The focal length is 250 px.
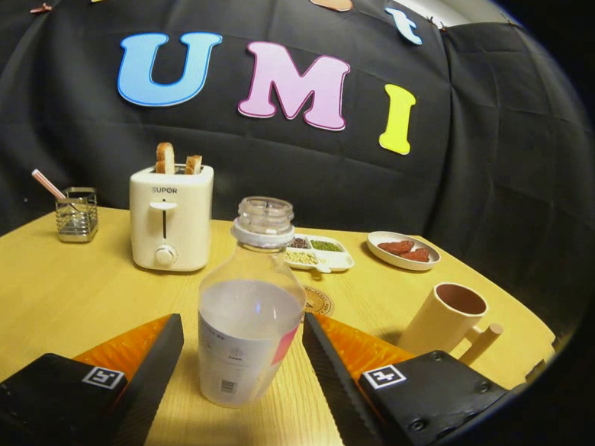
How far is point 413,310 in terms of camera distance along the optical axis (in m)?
0.368

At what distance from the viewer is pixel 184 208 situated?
30.7 cm

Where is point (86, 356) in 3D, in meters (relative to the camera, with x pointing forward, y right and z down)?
(0.064, -0.087, 0.070)

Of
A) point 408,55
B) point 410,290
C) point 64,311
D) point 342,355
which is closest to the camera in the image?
point 342,355

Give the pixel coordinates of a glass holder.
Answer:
[75, 213]

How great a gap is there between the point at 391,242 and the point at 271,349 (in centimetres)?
60.0

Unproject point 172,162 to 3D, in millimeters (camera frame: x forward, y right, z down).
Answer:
(387, -217, -125)

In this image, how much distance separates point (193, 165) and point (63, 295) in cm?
30.2

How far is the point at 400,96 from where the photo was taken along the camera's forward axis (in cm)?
82.9

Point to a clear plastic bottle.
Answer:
(247, 313)

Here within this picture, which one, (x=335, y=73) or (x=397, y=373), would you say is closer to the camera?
(x=397, y=373)

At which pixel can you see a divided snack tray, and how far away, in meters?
[320,251], 0.517 meters

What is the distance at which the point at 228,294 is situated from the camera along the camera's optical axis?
0.385ft

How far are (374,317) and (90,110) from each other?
33.81 inches

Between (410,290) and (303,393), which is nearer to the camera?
(303,393)

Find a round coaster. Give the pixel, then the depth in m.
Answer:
(320, 302), 0.354 m

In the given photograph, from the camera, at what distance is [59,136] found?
0.418m

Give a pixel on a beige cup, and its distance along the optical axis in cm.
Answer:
[447,318], 20.2 cm

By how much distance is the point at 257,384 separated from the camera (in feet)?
0.449

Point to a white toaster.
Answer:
[171,218]

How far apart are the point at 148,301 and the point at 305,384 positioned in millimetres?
222

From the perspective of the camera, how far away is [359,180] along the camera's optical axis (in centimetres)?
85.5

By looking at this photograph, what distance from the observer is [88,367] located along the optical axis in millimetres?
52
